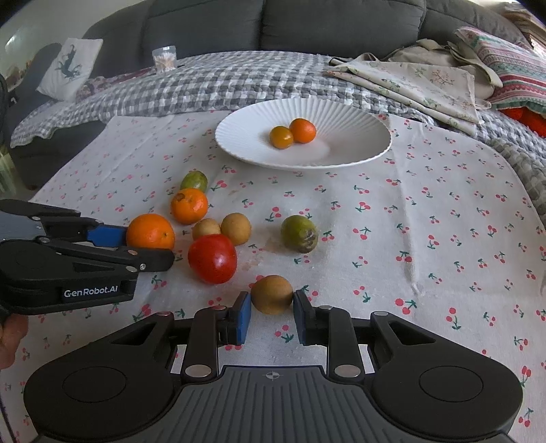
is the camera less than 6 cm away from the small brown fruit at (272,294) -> no
